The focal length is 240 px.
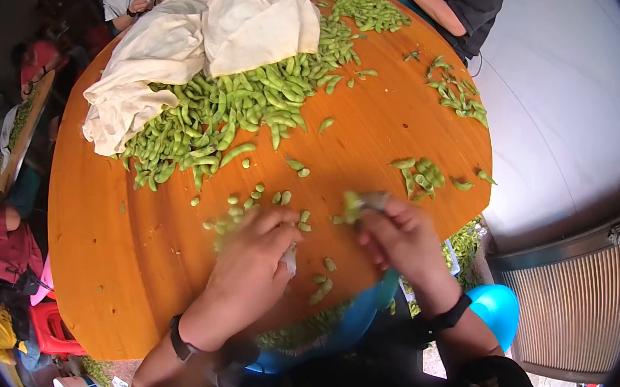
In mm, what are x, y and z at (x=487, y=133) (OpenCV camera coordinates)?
(351, -113, 359)

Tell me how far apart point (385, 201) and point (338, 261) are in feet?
0.334

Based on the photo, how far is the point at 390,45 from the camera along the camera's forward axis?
1.410 feet

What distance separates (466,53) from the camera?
615 millimetres

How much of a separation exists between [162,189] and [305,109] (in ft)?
0.895

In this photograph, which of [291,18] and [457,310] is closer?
[457,310]

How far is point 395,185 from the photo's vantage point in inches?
12.98

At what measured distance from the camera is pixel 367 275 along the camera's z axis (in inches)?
11.53

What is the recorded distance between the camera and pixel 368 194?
0.885ft

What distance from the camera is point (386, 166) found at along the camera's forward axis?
1.113 feet

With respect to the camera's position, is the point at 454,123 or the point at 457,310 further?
the point at 454,123

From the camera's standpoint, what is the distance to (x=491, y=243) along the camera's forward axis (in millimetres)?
1064

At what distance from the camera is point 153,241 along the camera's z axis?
1.012 feet

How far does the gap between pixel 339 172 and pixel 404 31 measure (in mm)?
434

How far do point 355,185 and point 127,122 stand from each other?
1.281ft

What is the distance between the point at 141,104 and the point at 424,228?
429mm

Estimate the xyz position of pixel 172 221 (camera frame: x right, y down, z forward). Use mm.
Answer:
(-211, 47, 320)

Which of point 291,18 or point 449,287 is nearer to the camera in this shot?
point 449,287

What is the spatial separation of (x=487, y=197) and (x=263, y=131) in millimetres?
396

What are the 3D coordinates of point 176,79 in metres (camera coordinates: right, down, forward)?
(-0.208, -0.175, 0.293)

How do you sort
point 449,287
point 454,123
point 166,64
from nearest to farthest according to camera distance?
point 449,287 → point 166,64 → point 454,123

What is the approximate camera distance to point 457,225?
1.022 ft

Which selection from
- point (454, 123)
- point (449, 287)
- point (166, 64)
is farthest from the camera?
point (454, 123)
